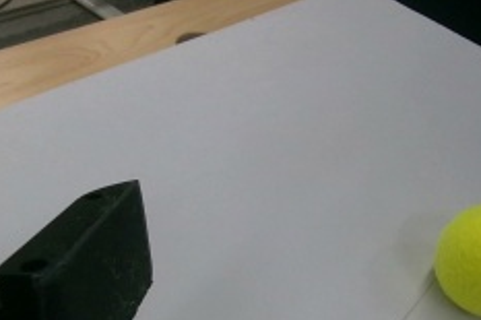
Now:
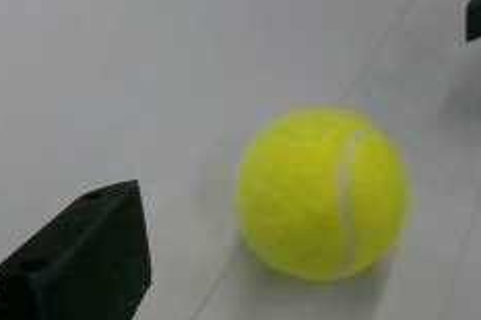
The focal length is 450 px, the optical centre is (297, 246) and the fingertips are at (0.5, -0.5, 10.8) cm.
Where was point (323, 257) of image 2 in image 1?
out of view
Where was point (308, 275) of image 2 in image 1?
out of view
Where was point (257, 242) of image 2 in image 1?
[451, 284]
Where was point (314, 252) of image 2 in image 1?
out of view
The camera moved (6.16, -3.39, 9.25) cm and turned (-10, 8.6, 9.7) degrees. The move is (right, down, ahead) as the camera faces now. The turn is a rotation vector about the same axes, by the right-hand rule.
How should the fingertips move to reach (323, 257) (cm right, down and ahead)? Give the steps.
In image 1: out of view, so can't triangulate
Estimated depth ≈ 15.5 cm
Right of the camera = (x − centre x) × depth ÷ focal length = (323 − 297) × 15.5 ÷ 450 = 0.9 cm
Down from the camera = (y − centre y) × depth ÷ focal length = (257 − 246) × 15.5 ÷ 450 = 0.4 cm
From the fingertips = (right, down, depth) − fingertips = (0.9, 0.4, 15.5) − (0.5, -0.5, 10.8) = (0.4, 0.9, 4.7) cm
Is that point where the fingertips would close? no
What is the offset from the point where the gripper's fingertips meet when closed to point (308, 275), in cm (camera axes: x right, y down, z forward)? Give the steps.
In image 1: out of view, so can't triangulate
Estimated depth ≈ 16.7 cm
Right of the camera = (x − centre x) × depth ÷ focal length = (308 − 297) × 16.7 ÷ 450 = 0.4 cm
Down from the camera = (y − centre y) × depth ÷ focal length = (275 − 246) × 16.7 ÷ 450 = 1.1 cm
From the fingertips = (right, down, depth) − fingertips = (0.4, 1.1, 16.7) − (0.5, -0.5, 10.8) = (-0.1, 1.6, 5.9) cm
Is that point where the fingertips would close? no
